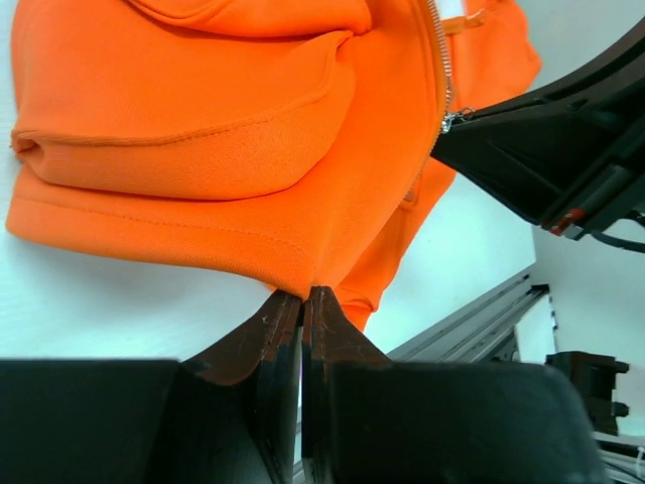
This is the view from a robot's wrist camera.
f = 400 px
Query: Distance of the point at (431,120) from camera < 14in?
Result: Yes
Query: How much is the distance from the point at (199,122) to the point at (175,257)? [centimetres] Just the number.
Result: 5.6
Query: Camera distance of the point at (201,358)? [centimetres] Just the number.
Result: 8.1
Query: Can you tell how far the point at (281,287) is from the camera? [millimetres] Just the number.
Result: 128
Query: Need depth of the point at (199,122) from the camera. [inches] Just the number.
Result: 6.0
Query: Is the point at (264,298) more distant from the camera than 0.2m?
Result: Yes
